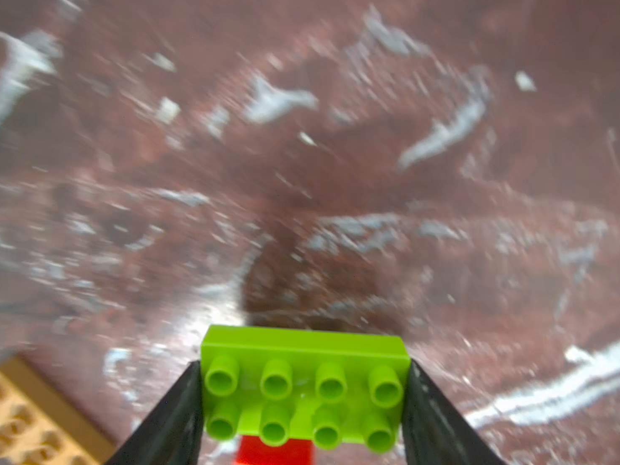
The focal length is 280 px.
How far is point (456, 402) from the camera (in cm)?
11.9
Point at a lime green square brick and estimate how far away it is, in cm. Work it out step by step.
Position in the image: (316, 387)
Edge pixels: (203, 382), (403, 395)
Span in the image = √((403 - 203)² + (395 - 382)²) = 200 px
Actual span ≈ 5.9 cm
Depth = focal length · actual span / span in the image = 280 · 5.9 / 200 = 8.3 cm
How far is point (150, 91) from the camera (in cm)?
10.4
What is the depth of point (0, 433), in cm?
12.6
